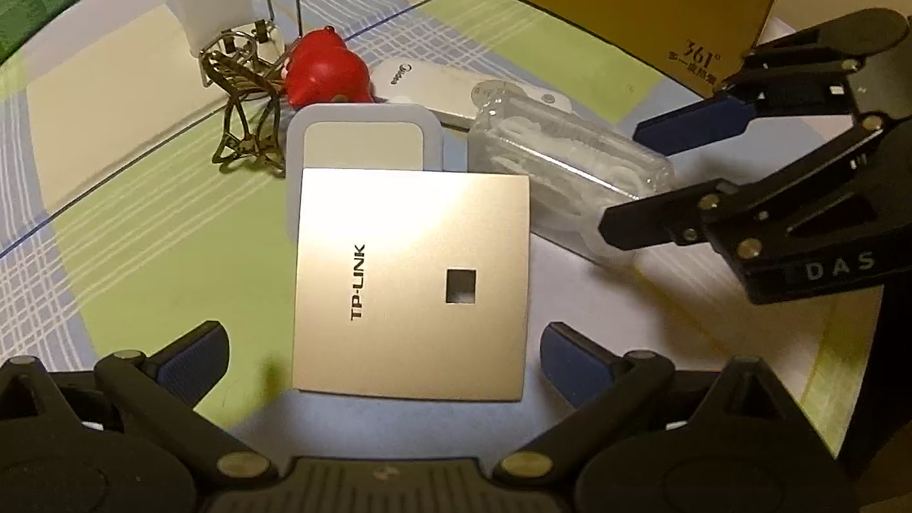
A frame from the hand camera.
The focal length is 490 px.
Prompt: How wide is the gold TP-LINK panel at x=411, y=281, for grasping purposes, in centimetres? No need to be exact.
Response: 9 centimetres

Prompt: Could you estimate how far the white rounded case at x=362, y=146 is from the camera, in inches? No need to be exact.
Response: 8 inches

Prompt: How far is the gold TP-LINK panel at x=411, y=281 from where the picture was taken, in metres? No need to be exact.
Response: 0.18 metres

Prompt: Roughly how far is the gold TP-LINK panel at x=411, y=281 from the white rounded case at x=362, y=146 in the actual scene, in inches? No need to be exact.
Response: 2 inches

